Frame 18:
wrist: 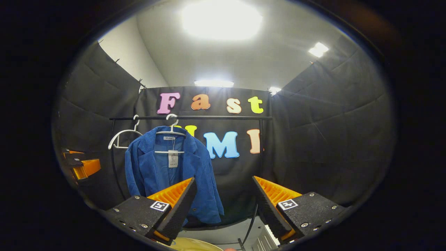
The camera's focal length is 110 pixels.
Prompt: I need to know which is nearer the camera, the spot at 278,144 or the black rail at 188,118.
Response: The black rail at 188,118

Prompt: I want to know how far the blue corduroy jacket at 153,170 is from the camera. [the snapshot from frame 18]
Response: 32.2 cm

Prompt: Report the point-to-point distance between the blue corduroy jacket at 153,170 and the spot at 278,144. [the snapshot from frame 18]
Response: 113.1 cm

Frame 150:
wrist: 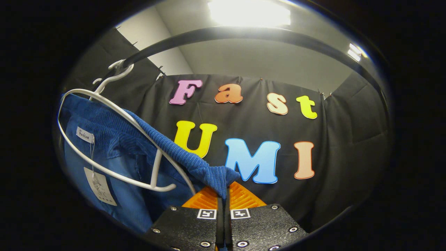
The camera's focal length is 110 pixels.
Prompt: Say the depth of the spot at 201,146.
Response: 68.9 cm

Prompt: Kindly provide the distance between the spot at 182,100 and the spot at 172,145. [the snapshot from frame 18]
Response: 91.5 cm

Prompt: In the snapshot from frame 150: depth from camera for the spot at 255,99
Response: 79.7 cm

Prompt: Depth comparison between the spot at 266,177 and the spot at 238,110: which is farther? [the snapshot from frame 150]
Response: The spot at 238,110

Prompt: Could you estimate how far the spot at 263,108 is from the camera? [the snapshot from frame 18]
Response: 130.8 cm

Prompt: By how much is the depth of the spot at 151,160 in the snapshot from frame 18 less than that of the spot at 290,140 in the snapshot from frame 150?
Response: 29.7 cm

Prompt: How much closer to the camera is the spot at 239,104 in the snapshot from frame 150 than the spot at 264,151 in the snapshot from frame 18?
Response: 33.6 cm

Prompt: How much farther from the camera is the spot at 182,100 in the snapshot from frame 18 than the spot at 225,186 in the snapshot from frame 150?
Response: 110.0 cm

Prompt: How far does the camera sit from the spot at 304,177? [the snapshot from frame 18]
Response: 68.1 cm

